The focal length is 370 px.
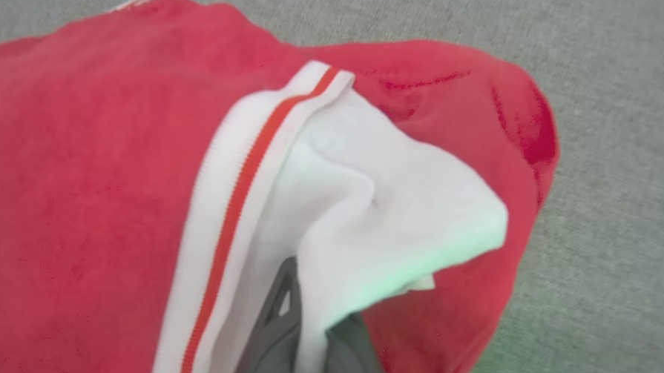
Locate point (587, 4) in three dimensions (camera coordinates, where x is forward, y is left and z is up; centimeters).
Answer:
(15.5, -10.1, 7.2)

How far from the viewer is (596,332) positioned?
0.116 metres

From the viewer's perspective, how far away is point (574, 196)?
12.8 centimetres

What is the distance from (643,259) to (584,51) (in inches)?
3.07

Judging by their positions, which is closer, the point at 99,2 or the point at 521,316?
the point at 521,316

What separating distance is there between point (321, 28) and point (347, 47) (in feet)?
0.087

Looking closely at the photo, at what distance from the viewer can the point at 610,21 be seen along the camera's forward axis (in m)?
0.152

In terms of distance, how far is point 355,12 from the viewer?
153 mm

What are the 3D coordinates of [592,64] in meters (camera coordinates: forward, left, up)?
(0.145, -0.096, 0.045)

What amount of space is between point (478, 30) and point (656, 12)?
73 mm

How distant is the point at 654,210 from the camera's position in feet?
0.417

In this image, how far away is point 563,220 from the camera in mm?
126

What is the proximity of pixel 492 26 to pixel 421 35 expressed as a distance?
0.092 ft

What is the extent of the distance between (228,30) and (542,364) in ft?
0.469

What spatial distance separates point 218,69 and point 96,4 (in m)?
0.096

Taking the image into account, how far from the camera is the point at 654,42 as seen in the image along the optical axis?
5.87 inches

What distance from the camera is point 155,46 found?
11.0 centimetres

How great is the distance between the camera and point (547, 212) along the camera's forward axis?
12.7cm

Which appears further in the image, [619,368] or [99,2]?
[99,2]

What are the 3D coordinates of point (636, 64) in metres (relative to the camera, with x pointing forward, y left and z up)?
(0.145, -0.113, 0.045)
